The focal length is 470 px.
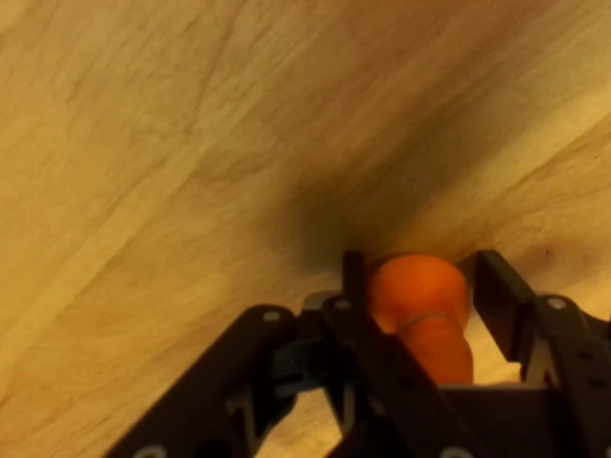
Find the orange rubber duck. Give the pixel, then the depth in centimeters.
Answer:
(418, 289), 14.8 centimeters

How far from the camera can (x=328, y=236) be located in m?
0.162

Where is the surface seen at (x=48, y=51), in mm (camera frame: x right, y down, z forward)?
(-71, -49, 134)

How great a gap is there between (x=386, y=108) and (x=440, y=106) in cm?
1.6

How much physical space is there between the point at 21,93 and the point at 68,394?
134 millimetres

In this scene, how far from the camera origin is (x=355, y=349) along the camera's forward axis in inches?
3.85

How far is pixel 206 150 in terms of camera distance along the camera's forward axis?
147 mm

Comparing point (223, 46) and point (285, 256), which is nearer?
point (223, 46)

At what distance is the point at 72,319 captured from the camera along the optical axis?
0.187 meters

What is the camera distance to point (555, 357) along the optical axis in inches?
3.62

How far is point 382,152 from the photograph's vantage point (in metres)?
0.144

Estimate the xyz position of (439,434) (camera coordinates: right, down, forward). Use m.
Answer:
(0.021, 0.032, 0.071)

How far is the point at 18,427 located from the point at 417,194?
212 mm

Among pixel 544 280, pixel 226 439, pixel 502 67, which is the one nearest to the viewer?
pixel 226 439

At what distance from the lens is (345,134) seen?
0.142 metres

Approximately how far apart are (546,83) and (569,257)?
66 mm

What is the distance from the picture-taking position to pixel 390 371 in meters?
0.090

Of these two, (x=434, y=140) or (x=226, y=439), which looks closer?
(x=226, y=439)
